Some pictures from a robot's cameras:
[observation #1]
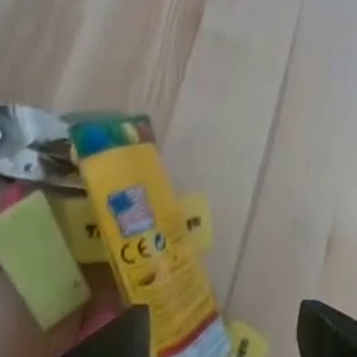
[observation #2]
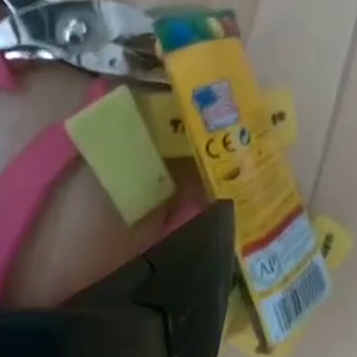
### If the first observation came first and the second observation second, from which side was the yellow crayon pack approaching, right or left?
left

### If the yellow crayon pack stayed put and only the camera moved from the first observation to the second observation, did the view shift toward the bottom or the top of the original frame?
the bottom

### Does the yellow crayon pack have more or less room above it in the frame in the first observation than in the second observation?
more

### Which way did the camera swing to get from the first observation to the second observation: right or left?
left

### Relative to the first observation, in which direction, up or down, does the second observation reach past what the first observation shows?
down

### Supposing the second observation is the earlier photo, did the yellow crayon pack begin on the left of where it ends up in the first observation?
no

